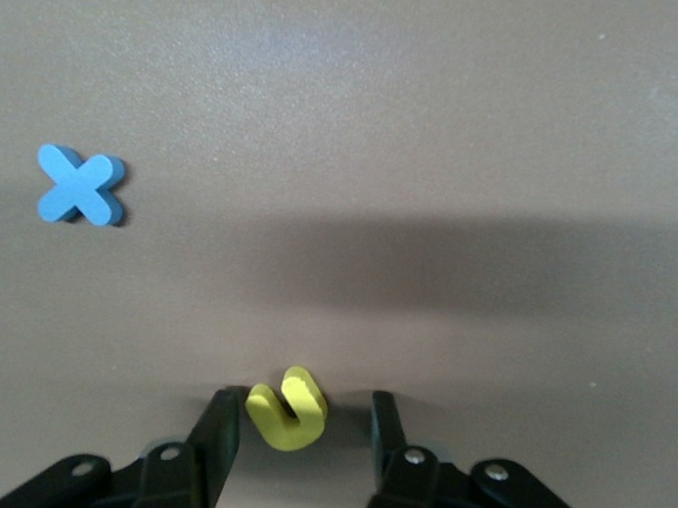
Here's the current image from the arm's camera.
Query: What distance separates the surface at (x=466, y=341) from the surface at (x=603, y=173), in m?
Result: 0.068 metres
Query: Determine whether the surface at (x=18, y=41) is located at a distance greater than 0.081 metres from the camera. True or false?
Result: true
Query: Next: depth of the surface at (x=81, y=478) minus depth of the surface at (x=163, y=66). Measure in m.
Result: -0.037 metres
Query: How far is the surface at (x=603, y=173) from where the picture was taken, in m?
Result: 0.139 metres
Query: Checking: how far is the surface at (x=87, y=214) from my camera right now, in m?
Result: 0.142 metres
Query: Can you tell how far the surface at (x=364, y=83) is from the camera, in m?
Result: 0.138 metres
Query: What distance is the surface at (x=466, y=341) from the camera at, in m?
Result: 0.151 metres
